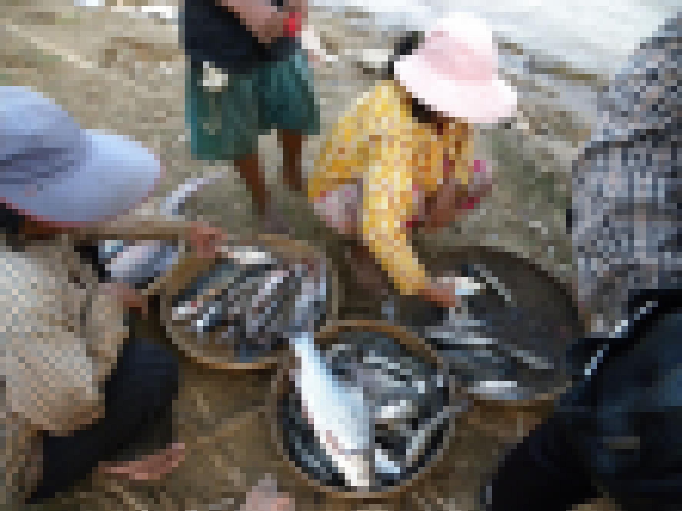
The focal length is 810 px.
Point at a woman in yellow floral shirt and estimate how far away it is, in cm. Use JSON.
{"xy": [412, 150], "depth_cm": 232.2}
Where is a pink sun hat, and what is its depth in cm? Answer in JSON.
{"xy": [458, 72], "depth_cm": 215.4}
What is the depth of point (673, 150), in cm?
209.2
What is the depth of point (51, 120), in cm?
187.6
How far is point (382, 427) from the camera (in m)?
2.329
